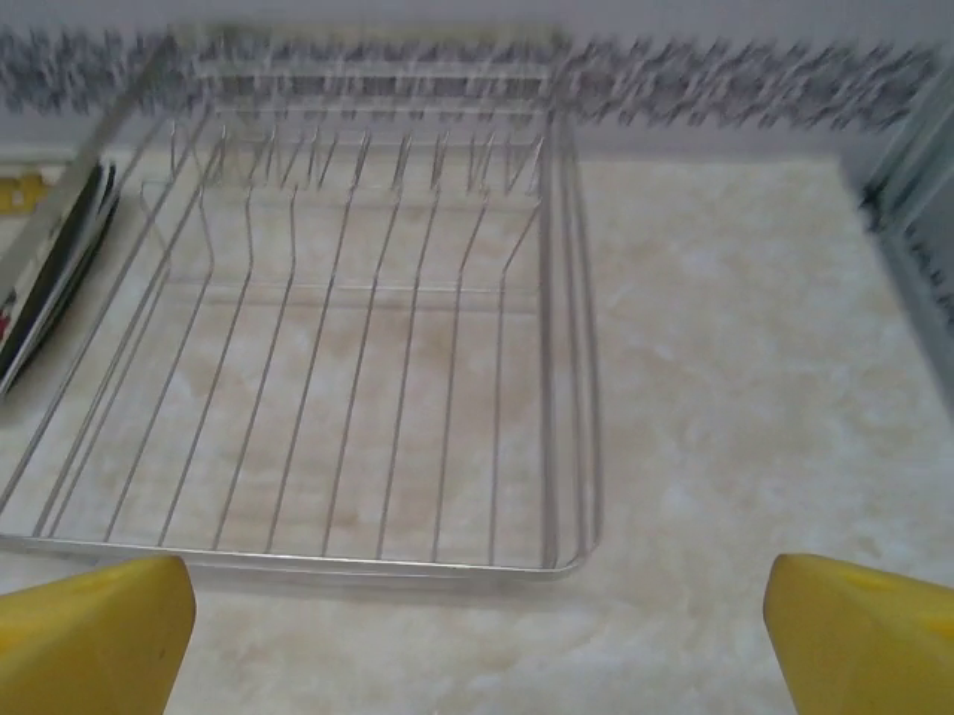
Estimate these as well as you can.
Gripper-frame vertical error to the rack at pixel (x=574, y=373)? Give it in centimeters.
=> 10.8cm down
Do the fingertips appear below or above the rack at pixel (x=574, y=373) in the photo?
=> below
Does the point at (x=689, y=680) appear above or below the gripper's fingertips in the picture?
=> below
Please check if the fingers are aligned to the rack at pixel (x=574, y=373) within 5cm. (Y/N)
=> N
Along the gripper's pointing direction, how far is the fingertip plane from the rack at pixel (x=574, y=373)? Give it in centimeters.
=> 29.0cm
